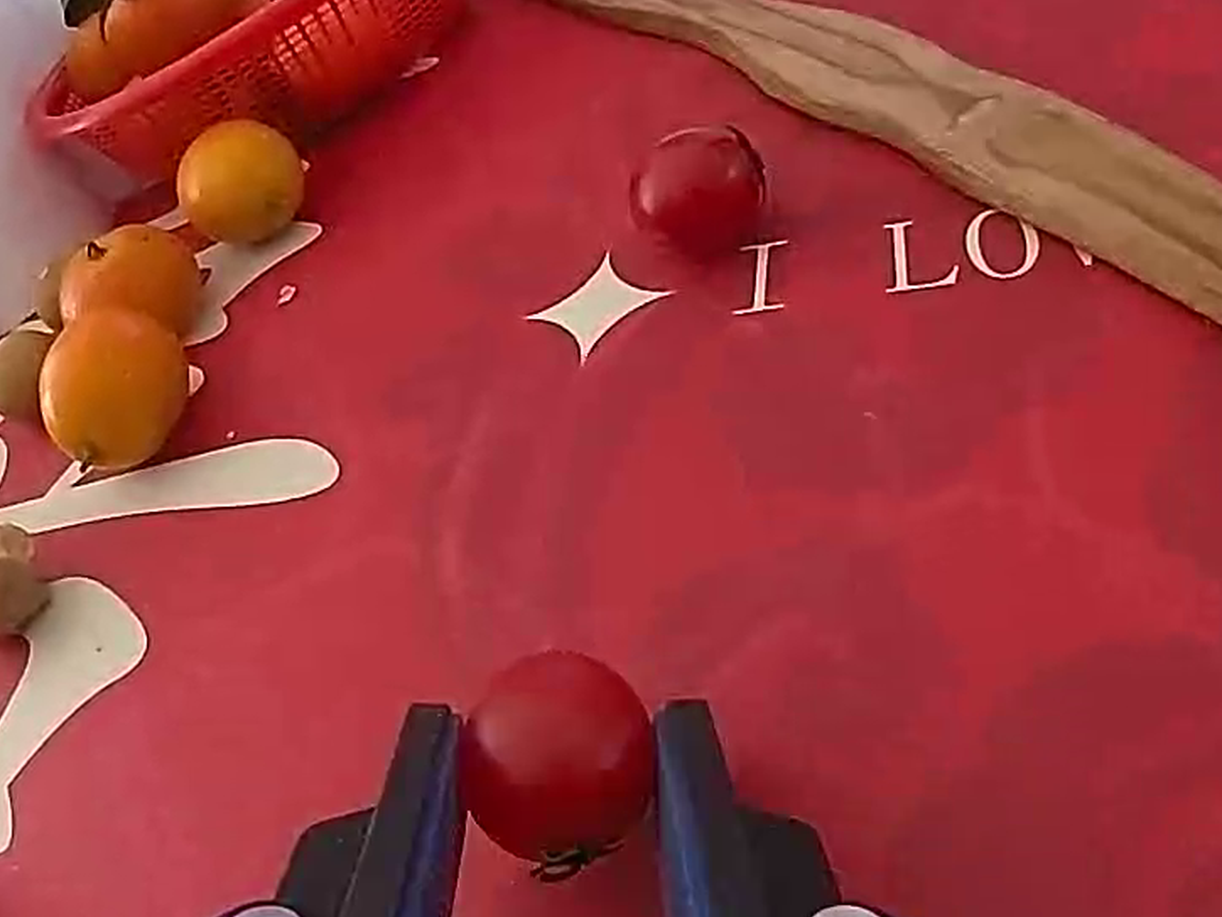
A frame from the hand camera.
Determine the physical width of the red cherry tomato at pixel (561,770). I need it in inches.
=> 0.9 inches.
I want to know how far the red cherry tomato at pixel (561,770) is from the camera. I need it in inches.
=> 4.2 inches.
